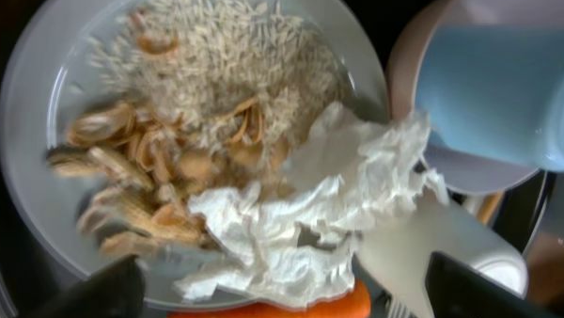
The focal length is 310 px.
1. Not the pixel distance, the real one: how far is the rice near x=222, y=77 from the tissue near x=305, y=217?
3.1 inches
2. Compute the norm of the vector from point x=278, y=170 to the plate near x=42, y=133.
4.4 inches
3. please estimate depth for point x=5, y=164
5.4 inches
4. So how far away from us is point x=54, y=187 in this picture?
5.9 inches
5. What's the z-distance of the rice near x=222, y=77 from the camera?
6.0 inches
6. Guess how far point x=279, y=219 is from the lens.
5.9 inches
